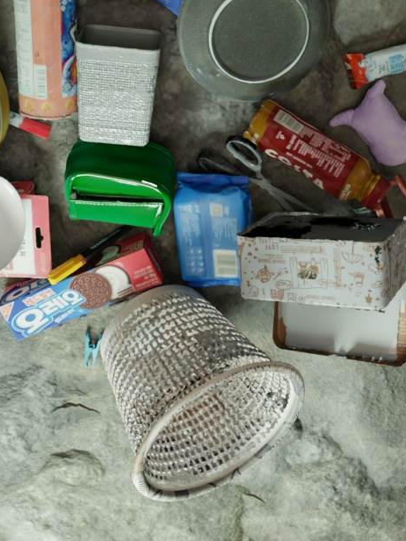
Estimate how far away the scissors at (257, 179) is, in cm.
97.4
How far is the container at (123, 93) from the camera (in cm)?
90.3
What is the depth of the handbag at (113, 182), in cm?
95.5
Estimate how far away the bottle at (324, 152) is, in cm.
93.3
